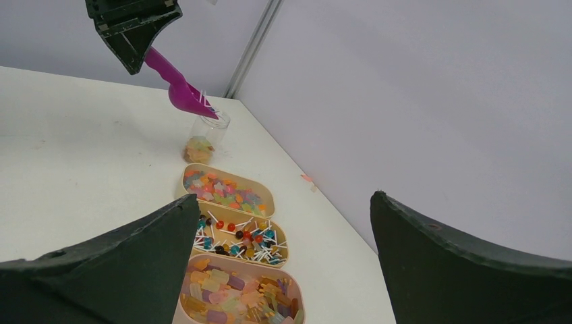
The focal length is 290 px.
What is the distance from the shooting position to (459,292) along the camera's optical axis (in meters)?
0.074

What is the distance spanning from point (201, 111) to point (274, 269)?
29.5 cm

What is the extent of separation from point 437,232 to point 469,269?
0.073 ft

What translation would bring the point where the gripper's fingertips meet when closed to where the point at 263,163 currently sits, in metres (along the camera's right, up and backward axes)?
(-0.060, 0.022, -0.631)

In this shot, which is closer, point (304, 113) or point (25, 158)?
point (25, 158)

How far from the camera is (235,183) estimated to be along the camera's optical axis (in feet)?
1.980

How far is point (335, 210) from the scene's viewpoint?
78.5 cm

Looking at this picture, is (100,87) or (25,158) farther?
(100,87)

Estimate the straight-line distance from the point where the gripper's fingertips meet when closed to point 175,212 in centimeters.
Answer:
5.4

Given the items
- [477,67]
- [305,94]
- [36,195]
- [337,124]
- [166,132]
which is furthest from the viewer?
[305,94]

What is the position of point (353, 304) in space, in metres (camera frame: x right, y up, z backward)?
(0.129, -0.266, -0.553)

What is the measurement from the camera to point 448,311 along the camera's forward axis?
0.080 meters

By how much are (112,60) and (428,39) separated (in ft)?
2.467

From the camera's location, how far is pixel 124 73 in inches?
30.22

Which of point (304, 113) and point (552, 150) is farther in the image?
point (304, 113)

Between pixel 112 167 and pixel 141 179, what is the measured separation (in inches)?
2.04

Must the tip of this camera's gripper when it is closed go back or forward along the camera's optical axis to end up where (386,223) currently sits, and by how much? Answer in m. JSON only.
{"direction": "back", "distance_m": 0.023}

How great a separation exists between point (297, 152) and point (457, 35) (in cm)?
48.2

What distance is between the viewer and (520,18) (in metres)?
0.522

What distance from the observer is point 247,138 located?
0.841m

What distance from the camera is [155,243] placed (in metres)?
0.099

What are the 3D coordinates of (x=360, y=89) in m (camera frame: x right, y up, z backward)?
(0.186, 0.189, -0.732)

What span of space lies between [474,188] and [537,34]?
11.54 inches

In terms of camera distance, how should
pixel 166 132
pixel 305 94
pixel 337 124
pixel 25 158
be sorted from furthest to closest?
pixel 305 94 → pixel 337 124 → pixel 166 132 → pixel 25 158

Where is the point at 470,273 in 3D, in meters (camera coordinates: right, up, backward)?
(0.045, -0.026, -0.070)

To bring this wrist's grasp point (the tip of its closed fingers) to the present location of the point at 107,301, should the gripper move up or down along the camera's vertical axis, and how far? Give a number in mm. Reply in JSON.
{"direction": "down", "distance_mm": 17}

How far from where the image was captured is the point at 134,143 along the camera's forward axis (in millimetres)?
580
